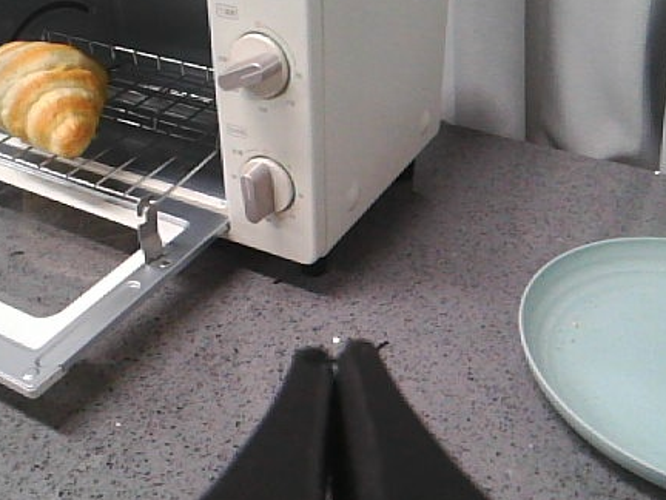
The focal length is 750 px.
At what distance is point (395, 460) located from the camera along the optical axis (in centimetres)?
8.2

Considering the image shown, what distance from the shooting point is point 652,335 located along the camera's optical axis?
0.455 metres

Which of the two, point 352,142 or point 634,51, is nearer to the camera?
point 352,142

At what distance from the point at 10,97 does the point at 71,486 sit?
25.4cm

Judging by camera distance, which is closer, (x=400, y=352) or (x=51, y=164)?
(x=400, y=352)

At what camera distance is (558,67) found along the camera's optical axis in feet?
2.132

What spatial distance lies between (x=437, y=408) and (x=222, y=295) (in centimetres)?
16.2

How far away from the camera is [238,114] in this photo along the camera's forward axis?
0.437 meters

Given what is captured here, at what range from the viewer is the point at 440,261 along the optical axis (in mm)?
528

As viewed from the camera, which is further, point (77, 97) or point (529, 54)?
point (529, 54)

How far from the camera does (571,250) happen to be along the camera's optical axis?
489 millimetres

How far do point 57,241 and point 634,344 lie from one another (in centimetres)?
39.1

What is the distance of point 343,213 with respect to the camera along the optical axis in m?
0.487

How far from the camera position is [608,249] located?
49.7cm

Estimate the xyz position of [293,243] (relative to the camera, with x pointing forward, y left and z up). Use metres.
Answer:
(0.473, 0.025, 0.004)

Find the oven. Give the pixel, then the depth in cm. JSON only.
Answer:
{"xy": [338, 43], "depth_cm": 41.5}

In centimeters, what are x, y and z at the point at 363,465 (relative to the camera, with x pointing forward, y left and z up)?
(8.2, -0.3, -2.3)

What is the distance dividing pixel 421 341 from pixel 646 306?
0.475 feet
